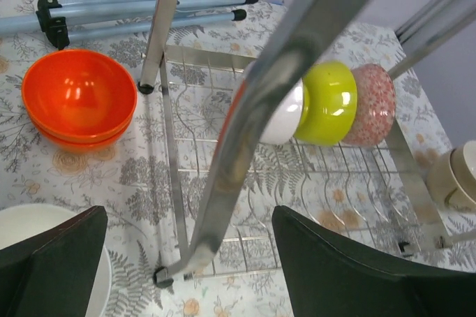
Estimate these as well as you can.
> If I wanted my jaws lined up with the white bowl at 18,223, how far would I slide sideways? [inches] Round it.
Left by 5 inches
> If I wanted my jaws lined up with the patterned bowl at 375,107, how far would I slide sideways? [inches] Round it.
Right by 9 inches
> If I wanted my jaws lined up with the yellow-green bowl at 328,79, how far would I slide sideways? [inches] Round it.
Right by 6 inches
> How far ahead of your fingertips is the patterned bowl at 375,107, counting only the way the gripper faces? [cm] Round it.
22 centimetres
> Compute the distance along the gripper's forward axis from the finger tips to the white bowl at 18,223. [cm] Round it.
4 centimetres
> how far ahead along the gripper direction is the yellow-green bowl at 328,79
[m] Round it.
0.23 metres
